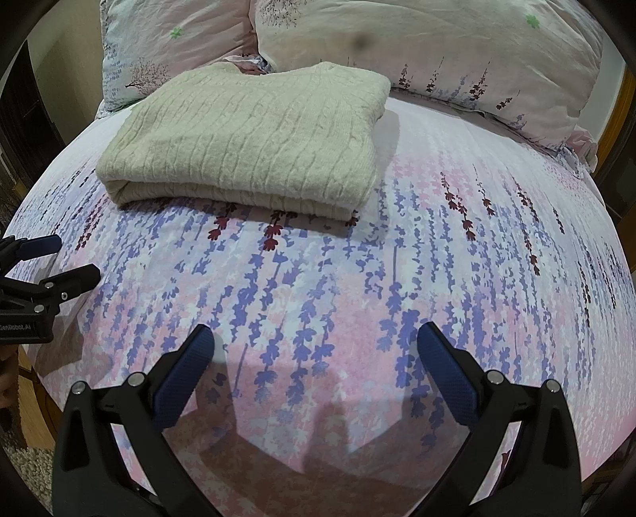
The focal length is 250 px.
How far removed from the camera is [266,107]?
13.5 cm

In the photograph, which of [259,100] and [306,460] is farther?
[259,100]

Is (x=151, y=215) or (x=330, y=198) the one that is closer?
(x=330, y=198)

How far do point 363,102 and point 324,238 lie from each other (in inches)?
4.13

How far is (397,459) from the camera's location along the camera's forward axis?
0.078m

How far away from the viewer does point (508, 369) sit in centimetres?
9.6

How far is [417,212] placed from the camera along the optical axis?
0.152 metres

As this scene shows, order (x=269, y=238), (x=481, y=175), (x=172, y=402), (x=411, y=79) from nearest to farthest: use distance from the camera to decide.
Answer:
(x=172, y=402)
(x=269, y=238)
(x=481, y=175)
(x=411, y=79)

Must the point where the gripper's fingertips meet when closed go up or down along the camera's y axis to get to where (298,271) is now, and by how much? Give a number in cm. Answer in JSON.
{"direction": "up", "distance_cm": 3.1}

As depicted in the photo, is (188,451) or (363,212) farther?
(363,212)

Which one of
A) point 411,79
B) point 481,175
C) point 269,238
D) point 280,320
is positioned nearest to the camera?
point 280,320

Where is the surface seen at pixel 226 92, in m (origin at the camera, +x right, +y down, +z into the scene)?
(-0.068, -0.126, 0.144)

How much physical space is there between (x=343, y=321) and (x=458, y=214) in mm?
117

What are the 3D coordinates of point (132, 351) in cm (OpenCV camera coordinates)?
(-10.0, 5.0, 9.9)

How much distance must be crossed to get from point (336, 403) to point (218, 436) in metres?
0.056

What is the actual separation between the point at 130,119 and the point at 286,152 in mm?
139

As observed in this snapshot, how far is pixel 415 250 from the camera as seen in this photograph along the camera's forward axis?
13.6cm

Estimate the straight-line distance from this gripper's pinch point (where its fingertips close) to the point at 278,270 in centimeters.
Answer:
3.8

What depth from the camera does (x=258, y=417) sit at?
0.291 ft

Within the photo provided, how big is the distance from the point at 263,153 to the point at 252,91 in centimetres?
7.3

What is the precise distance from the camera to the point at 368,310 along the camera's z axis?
11.7 cm

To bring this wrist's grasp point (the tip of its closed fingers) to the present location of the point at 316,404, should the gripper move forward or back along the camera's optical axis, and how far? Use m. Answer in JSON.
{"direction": "back", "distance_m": 0.036}

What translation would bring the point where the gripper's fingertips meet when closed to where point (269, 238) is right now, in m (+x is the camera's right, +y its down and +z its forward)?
(-0.028, -0.049, 0.009)

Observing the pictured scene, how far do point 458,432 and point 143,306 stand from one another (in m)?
0.182

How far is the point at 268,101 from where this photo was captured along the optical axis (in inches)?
5.44

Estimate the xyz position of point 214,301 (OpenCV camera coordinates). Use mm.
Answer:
(-52, 21, 117)

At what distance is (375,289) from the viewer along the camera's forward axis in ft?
0.404
